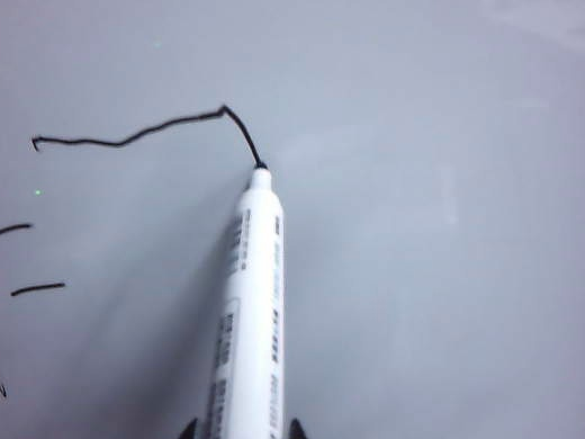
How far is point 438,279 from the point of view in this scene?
0.18m

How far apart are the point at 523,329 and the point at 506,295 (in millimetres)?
15

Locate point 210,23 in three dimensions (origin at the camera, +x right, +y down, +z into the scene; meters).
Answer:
(-0.024, -0.058, 0.154)

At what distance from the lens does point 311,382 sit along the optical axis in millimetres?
210

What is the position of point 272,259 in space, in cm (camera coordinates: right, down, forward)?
(-0.5, 1.0, 12.6)

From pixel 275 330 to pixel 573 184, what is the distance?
0.336 feet

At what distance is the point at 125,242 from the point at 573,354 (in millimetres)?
168

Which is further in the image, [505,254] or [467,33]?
[505,254]

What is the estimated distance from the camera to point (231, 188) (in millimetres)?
178

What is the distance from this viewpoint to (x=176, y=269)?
0.20 meters

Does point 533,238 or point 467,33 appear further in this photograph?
point 533,238

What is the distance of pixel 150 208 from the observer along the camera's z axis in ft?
0.62

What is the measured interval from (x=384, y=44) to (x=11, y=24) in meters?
0.12

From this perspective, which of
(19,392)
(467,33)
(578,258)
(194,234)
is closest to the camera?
(467,33)

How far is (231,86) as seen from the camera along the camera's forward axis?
16.2 centimetres

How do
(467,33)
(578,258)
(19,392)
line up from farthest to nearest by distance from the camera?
(19,392), (578,258), (467,33)

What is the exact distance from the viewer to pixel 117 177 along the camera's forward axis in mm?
186

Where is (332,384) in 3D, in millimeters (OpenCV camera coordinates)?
(16, 67, 208)

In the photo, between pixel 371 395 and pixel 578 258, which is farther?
pixel 371 395

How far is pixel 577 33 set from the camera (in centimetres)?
13.5

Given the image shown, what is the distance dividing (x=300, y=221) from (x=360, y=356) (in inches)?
2.41

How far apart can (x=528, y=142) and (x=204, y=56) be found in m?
0.10

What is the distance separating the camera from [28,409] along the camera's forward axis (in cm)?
25.9
